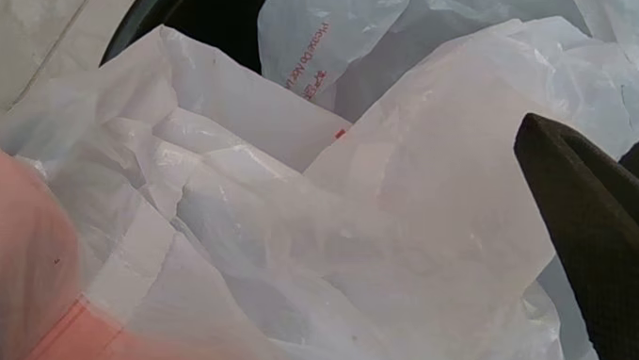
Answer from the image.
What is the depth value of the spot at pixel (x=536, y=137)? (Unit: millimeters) 121
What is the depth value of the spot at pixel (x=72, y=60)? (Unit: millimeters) 508
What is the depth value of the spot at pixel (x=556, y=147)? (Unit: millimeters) 116
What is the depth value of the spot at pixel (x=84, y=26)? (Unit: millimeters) 500
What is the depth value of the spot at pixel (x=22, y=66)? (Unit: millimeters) 517
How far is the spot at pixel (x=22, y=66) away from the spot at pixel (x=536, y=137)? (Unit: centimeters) 51.2
